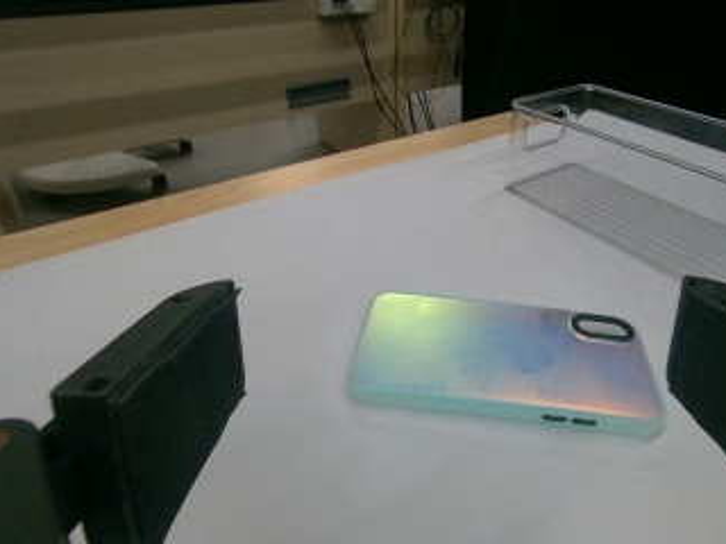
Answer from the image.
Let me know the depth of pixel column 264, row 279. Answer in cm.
32.0

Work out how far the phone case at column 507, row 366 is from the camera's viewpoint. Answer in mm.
236

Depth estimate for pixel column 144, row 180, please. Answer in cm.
179.2

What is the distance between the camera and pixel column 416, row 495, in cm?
19.3

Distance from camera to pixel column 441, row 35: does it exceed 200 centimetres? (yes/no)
no

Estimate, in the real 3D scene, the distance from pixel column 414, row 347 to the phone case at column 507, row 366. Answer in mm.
47

